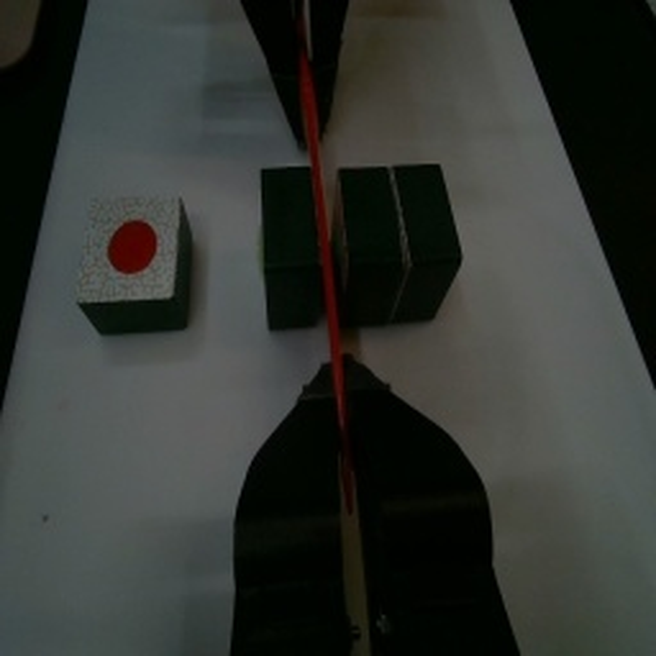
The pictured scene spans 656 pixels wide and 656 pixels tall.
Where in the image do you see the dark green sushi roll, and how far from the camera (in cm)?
[360, 244], 14.0 cm

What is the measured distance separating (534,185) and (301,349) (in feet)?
0.467

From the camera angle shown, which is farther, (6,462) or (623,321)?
(623,321)

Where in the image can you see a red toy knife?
(331,280)

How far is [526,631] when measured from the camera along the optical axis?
14.3cm

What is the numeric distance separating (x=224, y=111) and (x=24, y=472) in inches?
6.01

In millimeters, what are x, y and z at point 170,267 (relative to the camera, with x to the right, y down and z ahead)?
(-61, -20, 153)

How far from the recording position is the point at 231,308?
0.565 ft

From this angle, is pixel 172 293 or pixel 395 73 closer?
pixel 172 293

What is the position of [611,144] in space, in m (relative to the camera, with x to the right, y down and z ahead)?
(0.161, -0.081, 0.223)

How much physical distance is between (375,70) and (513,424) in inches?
6.37

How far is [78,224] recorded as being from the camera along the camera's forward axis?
180 millimetres

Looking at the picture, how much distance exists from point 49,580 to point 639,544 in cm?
22.1

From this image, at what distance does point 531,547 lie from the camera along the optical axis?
152mm

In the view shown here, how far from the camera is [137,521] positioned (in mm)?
144

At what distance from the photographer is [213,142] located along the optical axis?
0.201 meters

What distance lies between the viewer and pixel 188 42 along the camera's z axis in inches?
8.69

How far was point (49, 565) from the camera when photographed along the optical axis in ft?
0.451

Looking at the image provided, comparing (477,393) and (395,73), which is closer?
(477,393)
